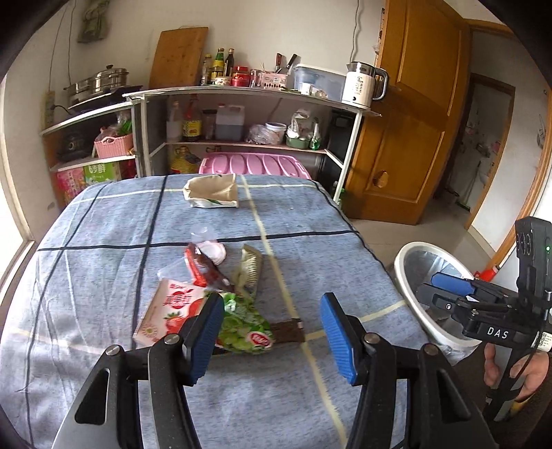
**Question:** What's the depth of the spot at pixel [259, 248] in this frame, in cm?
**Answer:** 28.8

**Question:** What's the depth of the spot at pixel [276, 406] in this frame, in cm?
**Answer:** 14.0

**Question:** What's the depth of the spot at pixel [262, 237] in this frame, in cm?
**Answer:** 30.5

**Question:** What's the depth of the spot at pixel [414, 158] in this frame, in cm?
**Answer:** 111.2

